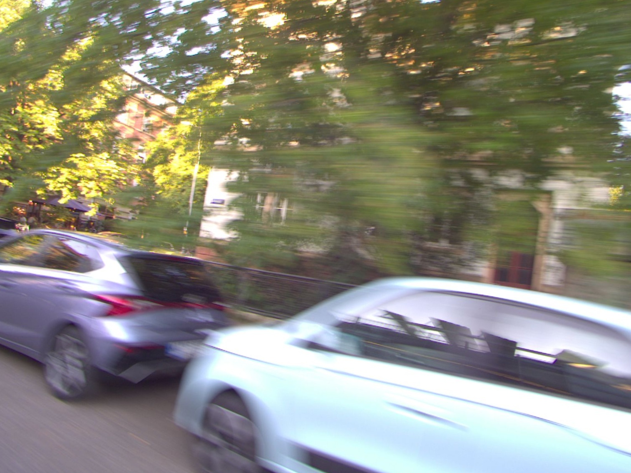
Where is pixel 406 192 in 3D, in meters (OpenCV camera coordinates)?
(0.58, -0.27, 2.63)

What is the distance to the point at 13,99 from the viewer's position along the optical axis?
5068 mm

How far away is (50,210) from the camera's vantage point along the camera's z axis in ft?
99.5

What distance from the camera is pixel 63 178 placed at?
481 cm

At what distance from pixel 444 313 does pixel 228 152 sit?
2.03 m

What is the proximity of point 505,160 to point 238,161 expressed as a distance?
116 inches

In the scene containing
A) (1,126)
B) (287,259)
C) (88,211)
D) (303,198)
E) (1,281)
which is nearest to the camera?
(287,259)

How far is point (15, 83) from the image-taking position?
5167 mm

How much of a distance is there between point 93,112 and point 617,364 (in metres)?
6.24

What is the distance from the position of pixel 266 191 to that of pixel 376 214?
3.95ft

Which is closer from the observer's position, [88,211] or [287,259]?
[287,259]

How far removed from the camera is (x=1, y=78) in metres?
4.57

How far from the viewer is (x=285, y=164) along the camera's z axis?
3.39 meters

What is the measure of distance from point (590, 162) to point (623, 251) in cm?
96

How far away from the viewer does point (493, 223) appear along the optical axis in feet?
24.6

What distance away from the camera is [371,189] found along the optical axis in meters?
2.76

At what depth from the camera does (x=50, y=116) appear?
2492 cm

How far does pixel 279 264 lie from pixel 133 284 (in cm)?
153

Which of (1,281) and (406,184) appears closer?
(406,184)

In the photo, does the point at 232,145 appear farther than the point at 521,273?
No

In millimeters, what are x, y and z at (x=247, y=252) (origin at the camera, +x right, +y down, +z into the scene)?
(-512, 118, 3064)

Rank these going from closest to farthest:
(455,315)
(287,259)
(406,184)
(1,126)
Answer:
(455,315), (406,184), (287,259), (1,126)

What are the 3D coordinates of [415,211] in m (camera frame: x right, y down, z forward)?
(0.66, -0.16, 2.70)
